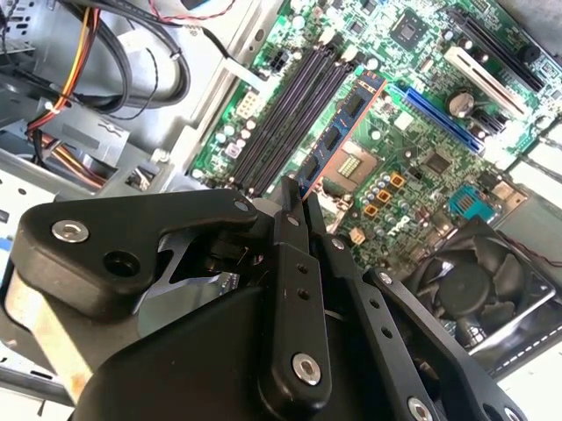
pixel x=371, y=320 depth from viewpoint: 83 mm.
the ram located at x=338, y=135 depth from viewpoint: 149 mm.
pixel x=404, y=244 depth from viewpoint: 361 mm.
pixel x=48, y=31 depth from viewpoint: 266 mm.
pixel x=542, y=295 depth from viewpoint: 211 mm.
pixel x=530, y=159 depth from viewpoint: 307 mm.
